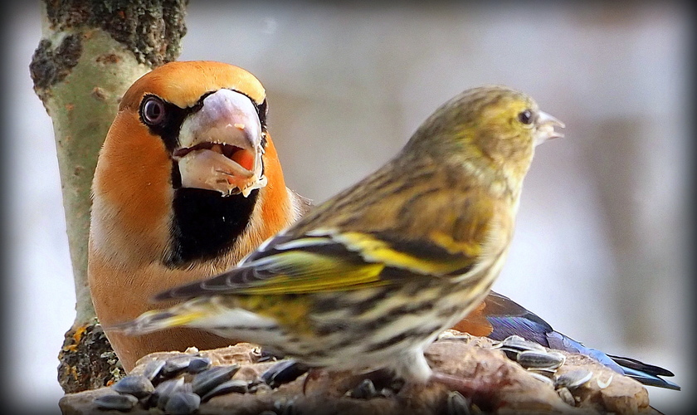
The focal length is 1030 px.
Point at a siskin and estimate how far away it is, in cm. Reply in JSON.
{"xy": [383, 248], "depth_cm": 22.8}
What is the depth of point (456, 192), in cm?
23.7
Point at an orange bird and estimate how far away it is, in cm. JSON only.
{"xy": [182, 193], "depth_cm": 29.3}
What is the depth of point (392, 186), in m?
0.239
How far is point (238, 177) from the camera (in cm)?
26.3
